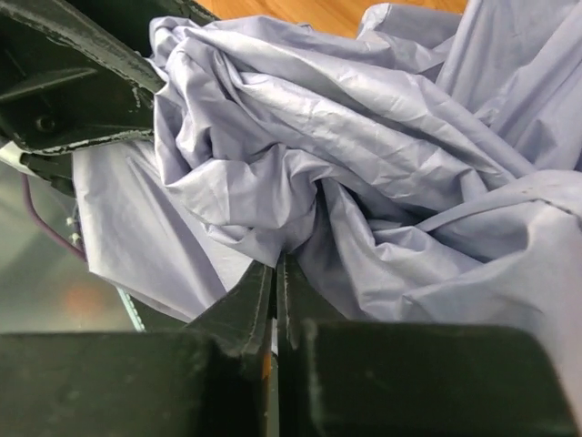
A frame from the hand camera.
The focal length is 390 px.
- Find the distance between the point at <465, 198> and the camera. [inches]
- Looks like 4.8 inches.
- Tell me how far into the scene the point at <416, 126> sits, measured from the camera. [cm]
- Somewhere near 11.5 centimeters.
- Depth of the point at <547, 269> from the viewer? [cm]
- Roughly 10.3 centimeters.
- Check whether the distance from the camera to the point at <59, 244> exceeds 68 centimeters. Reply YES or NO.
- NO
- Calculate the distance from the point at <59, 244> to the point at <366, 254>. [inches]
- 21.1 inches
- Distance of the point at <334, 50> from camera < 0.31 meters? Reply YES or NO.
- YES
